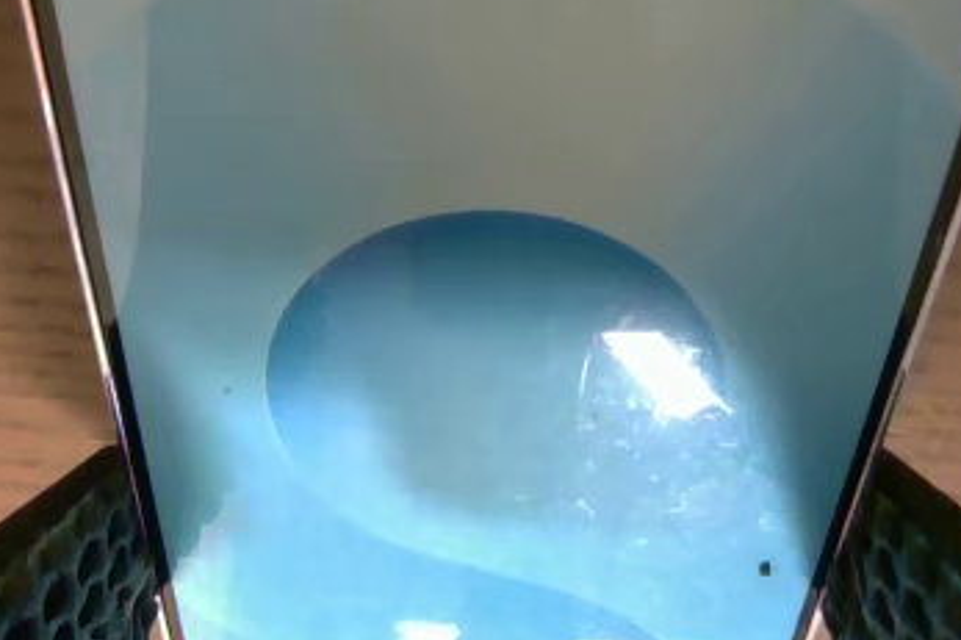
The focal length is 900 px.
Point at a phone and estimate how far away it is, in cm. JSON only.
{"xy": [516, 120], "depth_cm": 6.8}
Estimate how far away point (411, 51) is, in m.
0.066
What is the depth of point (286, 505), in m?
0.088
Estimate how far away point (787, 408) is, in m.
0.081
